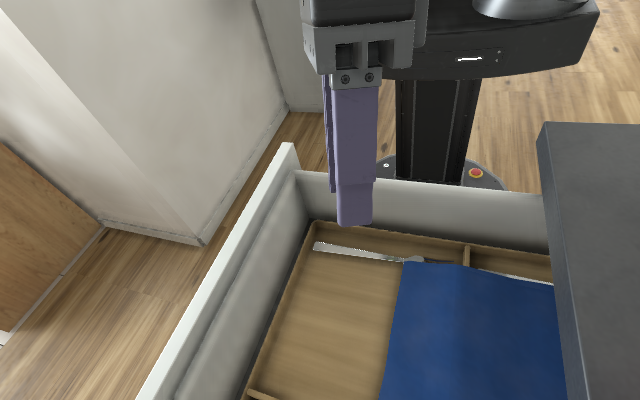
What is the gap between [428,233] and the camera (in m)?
0.44

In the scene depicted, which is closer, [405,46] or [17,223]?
[405,46]

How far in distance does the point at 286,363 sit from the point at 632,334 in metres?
0.31

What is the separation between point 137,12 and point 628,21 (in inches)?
110.73

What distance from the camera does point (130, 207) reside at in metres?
1.42

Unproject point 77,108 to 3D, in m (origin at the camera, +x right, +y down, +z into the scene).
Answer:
(-0.722, -0.273, 0.943)

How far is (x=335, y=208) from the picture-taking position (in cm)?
46.7

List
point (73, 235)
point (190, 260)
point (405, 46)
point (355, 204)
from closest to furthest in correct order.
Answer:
point (405, 46) → point (355, 204) → point (190, 260) → point (73, 235)

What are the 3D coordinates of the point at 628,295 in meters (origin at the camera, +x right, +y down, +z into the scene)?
(0.207, 0.064, 0.212)

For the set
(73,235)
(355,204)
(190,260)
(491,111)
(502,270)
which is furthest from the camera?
(491,111)

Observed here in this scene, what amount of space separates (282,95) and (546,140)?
6.104ft

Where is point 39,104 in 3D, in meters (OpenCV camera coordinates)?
(-0.879, -0.299, 0.992)

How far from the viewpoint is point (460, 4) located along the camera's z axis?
56.3 centimetres

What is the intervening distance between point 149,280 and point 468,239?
1424mm

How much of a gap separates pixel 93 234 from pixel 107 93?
1023mm

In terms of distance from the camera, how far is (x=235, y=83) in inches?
61.29

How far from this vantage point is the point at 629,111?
5.046ft

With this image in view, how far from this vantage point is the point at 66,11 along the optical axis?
850 millimetres

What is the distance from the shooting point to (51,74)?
2.811ft

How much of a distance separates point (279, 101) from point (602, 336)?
1.97 meters

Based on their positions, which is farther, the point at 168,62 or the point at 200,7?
the point at 200,7

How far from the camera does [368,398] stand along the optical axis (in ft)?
1.09

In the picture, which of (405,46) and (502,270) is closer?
(405,46)
